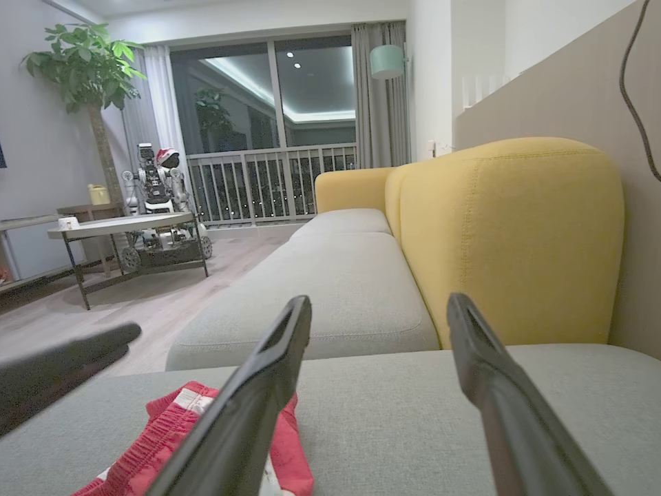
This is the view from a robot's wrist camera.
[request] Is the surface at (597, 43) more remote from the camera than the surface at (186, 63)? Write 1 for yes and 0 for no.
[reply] 0
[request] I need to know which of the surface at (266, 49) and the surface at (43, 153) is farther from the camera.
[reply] The surface at (266, 49)
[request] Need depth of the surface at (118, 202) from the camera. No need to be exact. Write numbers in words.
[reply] Two hundred eighty-nine centimetres
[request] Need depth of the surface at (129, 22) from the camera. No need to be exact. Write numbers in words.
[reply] Three hundred twenty-nine centimetres
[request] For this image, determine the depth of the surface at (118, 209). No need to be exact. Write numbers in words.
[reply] Two hundred eighty-six centimetres
